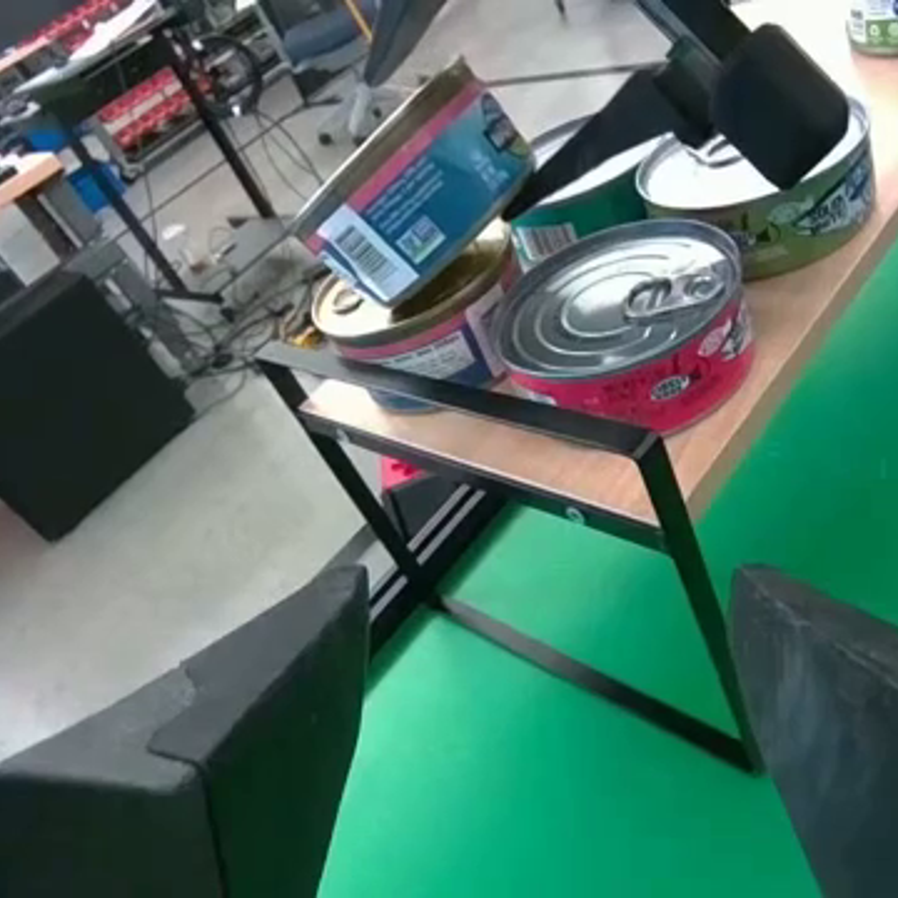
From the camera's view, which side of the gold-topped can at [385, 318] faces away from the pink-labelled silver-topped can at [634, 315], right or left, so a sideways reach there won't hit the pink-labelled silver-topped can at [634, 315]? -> left
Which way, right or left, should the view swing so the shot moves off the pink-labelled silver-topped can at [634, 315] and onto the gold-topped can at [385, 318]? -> left
